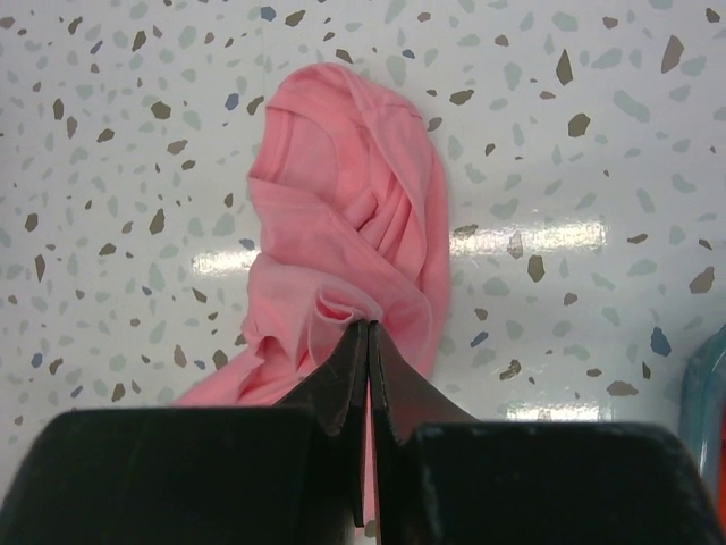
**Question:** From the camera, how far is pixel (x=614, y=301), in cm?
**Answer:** 33.2 centimeters.

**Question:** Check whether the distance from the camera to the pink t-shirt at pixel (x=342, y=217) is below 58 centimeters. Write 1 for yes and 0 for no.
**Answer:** 1

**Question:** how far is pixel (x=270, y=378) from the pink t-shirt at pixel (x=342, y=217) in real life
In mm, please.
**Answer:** 142 millimeters.

